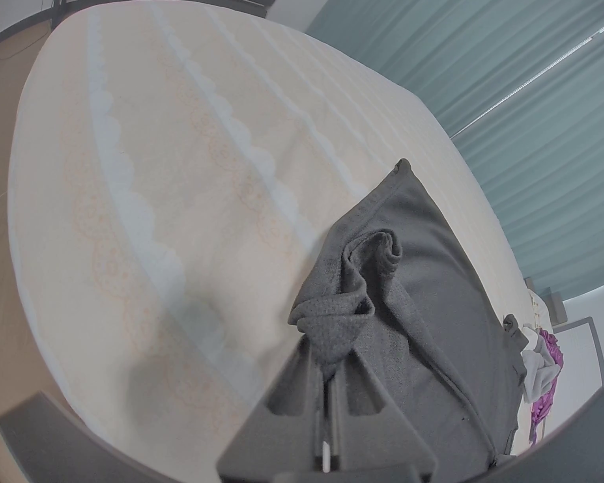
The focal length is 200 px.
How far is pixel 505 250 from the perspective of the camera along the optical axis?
65.1 centimetres

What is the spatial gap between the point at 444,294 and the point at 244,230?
8.21 inches

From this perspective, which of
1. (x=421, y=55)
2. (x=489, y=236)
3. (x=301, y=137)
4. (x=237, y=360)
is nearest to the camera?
(x=237, y=360)

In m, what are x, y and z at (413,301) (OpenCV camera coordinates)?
(0.092, 0.051, 0.154)

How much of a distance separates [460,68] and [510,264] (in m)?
1.35

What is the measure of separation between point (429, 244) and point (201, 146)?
9.00 inches

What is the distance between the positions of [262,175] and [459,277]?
258 millimetres

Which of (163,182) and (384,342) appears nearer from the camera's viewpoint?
(163,182)

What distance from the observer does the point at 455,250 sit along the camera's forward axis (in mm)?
231

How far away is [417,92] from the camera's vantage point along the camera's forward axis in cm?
114.7

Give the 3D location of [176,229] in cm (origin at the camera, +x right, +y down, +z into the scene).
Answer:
(-5.9, -0.5, 8.9)

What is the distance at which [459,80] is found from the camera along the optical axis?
0.91 meters

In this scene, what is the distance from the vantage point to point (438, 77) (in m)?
0.99

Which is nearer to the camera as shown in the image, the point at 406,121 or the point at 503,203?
the point at 406,121

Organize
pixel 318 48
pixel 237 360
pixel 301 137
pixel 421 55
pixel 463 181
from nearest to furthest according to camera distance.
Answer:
pixel 237 360, pixel 301 137, pixel 318 48, pixel 463 181, pixel 421 55

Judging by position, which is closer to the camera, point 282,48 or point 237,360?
point 237,360

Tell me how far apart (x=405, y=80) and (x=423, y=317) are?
1777 millimetres

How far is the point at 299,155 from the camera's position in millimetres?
150

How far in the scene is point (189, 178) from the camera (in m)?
0.10

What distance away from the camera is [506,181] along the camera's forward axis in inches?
38.02

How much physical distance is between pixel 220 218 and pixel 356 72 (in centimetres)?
50.9

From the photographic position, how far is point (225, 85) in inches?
5.49

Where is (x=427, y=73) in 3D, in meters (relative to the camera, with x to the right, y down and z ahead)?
(0.882, -1.233, 1.032)
